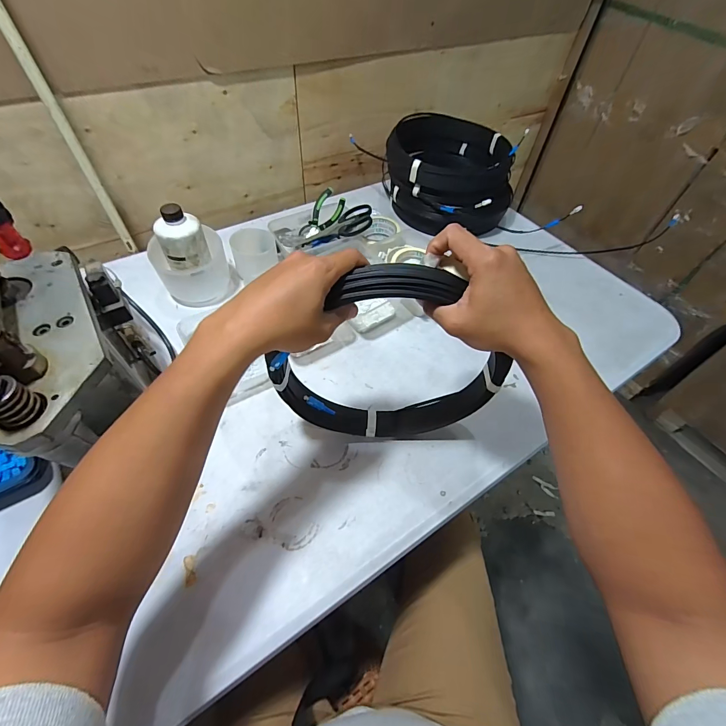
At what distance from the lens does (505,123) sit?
3.962 ft

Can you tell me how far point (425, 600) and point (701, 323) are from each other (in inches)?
48.47

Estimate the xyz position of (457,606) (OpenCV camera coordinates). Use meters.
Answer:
(0.135, 0.349, 0.509)

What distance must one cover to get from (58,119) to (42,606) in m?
0.697

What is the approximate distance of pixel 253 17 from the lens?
655mm

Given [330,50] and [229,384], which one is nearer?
[229,384]

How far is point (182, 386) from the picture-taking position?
0.261 m

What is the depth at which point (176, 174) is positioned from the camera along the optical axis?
0.779 m

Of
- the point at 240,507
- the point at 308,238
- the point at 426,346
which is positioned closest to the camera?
the point at 240,507

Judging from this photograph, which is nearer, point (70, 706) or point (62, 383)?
point (70, 706)

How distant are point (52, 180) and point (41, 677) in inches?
31.81

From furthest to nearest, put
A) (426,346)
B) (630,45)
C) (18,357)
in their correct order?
(630,45), (426,346), (18,357)

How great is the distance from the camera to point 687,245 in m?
1.064

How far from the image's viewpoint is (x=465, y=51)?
0.953 meters

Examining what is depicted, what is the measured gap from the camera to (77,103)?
61.7 centimetres

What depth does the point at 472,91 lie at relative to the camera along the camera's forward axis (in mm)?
1055

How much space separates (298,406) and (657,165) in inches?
51.12

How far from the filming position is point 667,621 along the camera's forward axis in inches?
9.82

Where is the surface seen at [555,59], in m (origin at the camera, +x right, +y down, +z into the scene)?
(0.621, -0.980, 1.145)

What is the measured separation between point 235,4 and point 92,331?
67.1 centimetres

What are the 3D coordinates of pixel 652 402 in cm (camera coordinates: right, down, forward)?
(110.4, 15.0, 135.4)

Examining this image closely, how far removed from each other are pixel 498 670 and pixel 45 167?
1.117 metres

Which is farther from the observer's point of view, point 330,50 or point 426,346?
point 330,50
